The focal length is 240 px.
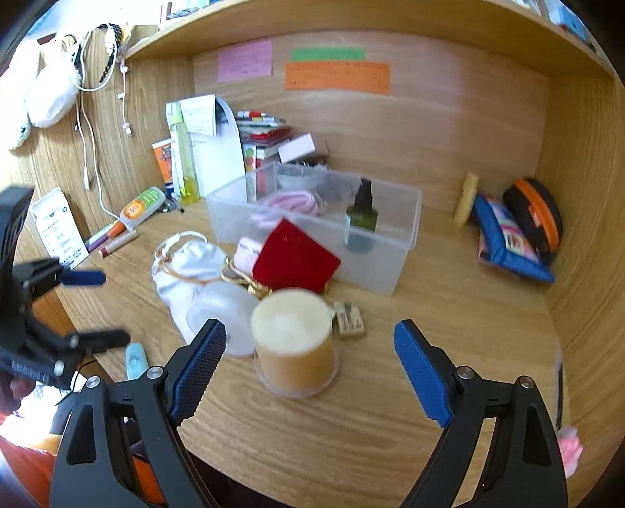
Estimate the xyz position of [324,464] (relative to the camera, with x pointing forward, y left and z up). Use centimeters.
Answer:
(12.5, -1.1, -14.4)

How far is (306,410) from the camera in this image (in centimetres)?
16.0

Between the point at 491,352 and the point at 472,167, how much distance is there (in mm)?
340

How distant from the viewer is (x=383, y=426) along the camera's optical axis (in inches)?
5.77

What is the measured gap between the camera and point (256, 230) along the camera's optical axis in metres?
0.290

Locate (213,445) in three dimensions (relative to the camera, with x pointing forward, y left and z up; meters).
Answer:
(0.131, 0.072, -0.139)

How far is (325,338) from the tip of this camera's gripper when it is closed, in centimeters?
1.9

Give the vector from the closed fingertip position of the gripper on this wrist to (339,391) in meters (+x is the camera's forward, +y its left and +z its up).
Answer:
(0.045, -0.023, -0.069)

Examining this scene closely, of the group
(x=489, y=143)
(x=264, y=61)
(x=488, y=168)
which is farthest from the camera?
(x=264, y=61)

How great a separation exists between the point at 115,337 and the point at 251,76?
533 millimetres

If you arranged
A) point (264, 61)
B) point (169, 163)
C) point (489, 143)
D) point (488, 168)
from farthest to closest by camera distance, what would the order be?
point (169, 163), point (264, 61), point (488, 168), point (489, 143)

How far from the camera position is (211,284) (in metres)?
0.185

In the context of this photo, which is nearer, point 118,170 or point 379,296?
point 379,296

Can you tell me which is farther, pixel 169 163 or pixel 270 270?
pixel 169 163

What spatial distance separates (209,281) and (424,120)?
429 mm

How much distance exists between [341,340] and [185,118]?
0.460m

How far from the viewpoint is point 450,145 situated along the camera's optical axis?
1.152ft

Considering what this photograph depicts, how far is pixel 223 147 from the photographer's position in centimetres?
39.0

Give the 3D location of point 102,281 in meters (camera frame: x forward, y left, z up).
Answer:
(0.175, 0.206, -0.021)

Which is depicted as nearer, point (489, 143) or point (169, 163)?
point (489, 143)

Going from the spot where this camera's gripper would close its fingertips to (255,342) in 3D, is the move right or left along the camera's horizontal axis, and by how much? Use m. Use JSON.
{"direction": "left", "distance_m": 0.035}

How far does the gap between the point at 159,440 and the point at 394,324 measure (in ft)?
0.744

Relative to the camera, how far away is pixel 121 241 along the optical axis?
332 millimetres

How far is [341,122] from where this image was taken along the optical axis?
1.350ft

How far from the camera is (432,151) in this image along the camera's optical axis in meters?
0.375

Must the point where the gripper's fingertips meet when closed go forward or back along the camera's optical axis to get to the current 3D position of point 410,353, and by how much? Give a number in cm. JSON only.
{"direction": "back", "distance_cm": 4.2}

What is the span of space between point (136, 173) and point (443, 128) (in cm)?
62.3
